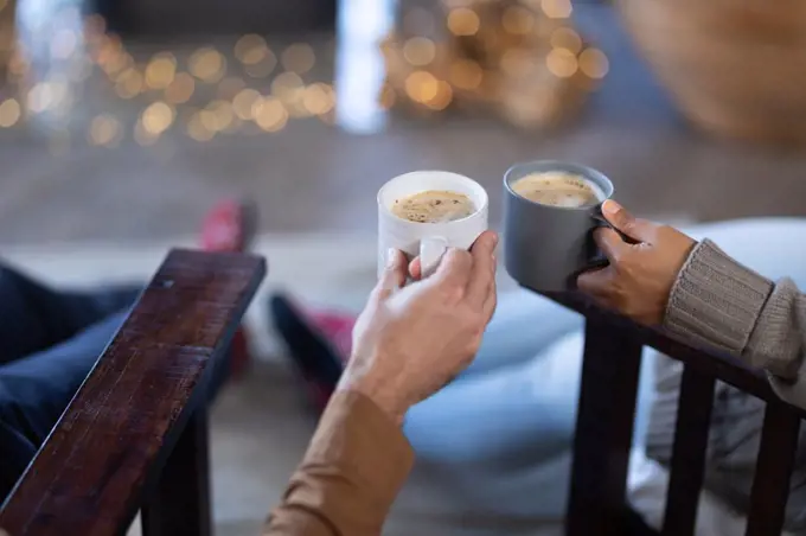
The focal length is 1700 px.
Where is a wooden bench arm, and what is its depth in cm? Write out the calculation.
Pixel: (680, 350)
Opposite edges: (545, 295), (804, 412)
Span in pixels = sqrt((804 - 545)**2 + (412 - 295)**2) = 284 px
Physical span ~ 22.1 cm
Distance from the camera = focal length * physical span / span in pixels = 1700 * 22.1 / 284 = 132.3 cm
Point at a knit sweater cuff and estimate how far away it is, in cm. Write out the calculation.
Pixel: (716, 300)
Opposite edges: (710, 241), (718, 348)
Span in pixels = sqrt((718 - 710)**2 + (348 - 241)**2) = 107 px
Physical span ~ 8.2 cm
Distance from the camera = focal length * physical span / span in pixels = 1700 * 8.2 / 107 = 130.3 cm
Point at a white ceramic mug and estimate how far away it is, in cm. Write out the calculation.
Pixel: (428, 231)
Opposite edges: (378, 236), (486, 198)
Span in pixels = sqrt((486 - 378)**2 + (236 - 198)**2) = 114 px
Physical span ~ 8.6 cm
Distance from the camera = focal length * physical span / span in pixels = 1700 * 8.6 / 114 = 128.2 cm
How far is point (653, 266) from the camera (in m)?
1.313
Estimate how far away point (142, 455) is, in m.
1.246
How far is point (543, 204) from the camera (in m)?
1.318
